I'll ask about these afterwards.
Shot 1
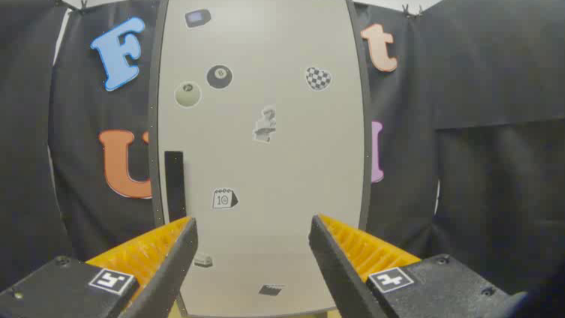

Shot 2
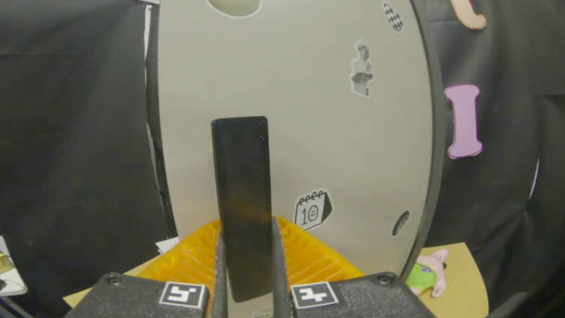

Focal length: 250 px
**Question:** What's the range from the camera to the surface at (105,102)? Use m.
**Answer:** 0.855 m.

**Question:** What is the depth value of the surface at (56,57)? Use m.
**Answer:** It's roughly 0.592 m from the lens.

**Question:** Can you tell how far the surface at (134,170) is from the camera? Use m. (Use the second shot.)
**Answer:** The surface at (134,170) sits about 1.035 m away.

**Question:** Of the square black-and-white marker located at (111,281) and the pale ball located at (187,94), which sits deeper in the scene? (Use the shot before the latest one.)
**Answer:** The more distant is the pale ball.

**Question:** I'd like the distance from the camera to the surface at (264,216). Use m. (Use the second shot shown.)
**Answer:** Depth: 0.129 m.

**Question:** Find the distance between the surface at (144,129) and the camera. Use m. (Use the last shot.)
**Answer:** Looks like 1.061 m.

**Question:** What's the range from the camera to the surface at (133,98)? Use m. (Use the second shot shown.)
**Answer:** 0.982 m or so.

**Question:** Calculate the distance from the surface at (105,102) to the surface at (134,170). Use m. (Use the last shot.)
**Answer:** Best guess: 0.404 m.

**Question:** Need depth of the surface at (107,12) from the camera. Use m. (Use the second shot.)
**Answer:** About 0.742 m.

